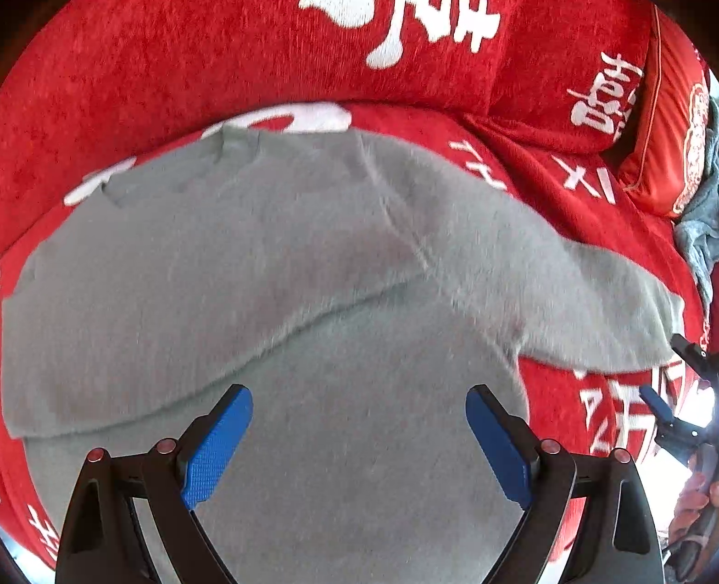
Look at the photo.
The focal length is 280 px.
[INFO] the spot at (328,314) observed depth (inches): 6.2
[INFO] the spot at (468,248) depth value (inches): 7.0
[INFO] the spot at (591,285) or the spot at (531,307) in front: spot at (531,307)
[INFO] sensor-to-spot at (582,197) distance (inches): 9.7
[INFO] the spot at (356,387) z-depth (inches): 5.7
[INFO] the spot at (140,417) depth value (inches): 4.8
